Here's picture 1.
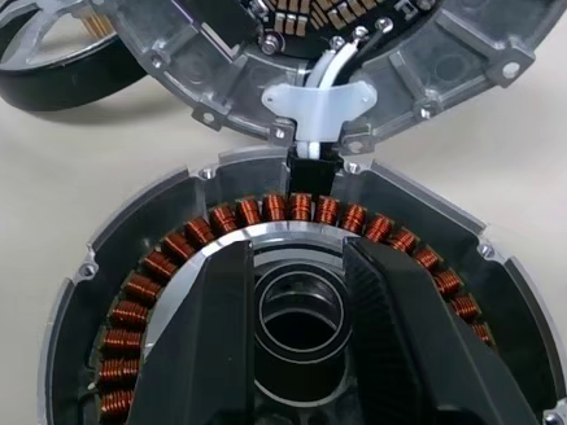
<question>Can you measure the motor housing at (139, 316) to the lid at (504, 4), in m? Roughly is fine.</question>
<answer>0.09</answer>
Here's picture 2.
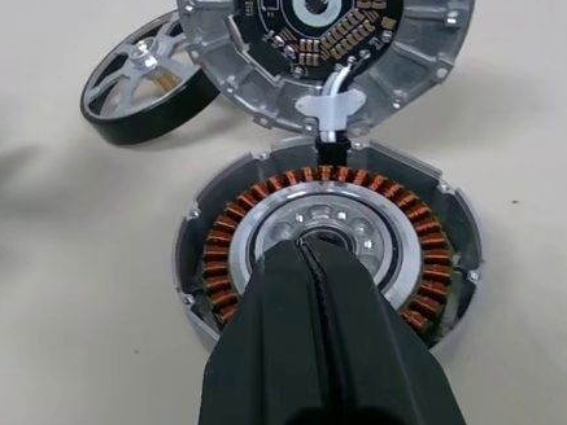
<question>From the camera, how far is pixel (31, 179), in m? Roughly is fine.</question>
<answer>0.23</answer>
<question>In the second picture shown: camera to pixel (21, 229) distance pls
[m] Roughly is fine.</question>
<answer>0.21</answer>
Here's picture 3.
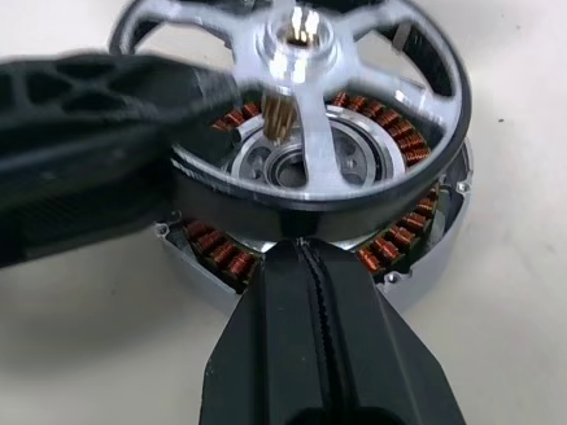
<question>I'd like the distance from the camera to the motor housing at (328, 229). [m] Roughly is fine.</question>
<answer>0.10</answer>
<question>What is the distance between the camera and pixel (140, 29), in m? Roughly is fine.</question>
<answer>0.11</answer>
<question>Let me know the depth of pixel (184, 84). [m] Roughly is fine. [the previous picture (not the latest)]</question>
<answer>0.21</answer>
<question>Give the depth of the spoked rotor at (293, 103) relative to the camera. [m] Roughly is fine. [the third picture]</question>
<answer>0.10</answer>
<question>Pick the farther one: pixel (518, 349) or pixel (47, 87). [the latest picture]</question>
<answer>pixel (518, 349)</answer>
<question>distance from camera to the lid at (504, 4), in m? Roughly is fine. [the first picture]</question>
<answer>0.09</answer>
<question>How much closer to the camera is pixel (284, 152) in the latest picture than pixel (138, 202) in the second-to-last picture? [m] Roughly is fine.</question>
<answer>0.08</answer>
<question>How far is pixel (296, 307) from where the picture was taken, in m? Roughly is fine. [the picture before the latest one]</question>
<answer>0.07</answer>
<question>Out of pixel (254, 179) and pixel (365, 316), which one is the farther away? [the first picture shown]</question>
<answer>pixel (254, 179)</answer>
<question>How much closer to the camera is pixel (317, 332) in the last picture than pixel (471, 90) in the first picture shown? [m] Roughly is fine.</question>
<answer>0.03</answer>
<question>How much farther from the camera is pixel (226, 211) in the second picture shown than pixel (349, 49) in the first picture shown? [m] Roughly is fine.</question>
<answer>0.07</answer>
